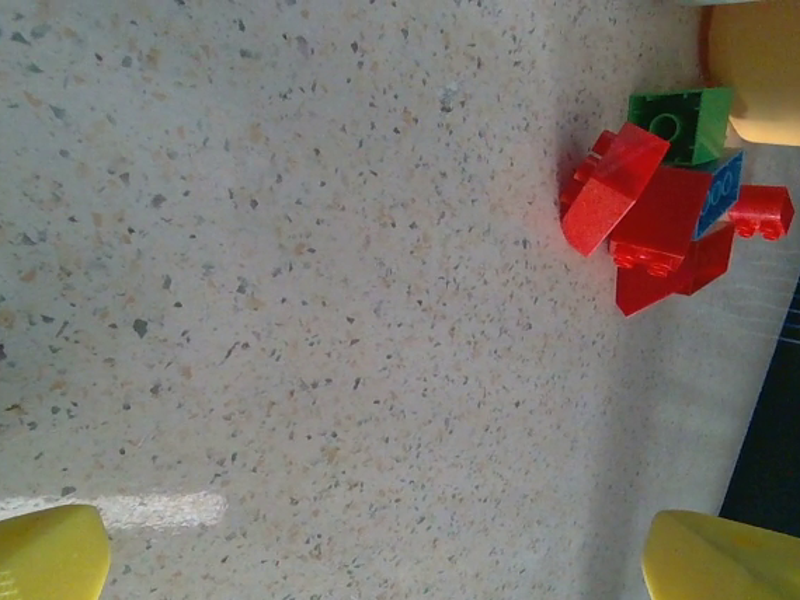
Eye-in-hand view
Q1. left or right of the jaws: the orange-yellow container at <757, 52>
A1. Right!

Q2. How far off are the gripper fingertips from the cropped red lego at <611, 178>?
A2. roughly 17.3 cm

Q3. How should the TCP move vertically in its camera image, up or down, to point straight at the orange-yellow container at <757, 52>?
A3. Up from the camera's view.

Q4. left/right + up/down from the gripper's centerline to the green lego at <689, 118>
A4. Jog 13.8 cm right and 5.0 cm up.

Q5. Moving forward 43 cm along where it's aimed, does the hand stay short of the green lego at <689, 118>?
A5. no

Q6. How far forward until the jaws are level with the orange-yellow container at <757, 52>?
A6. I'd say 23.8 cm.

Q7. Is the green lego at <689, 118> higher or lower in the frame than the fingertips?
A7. The green lego at <689, 118> is higher in the frame.

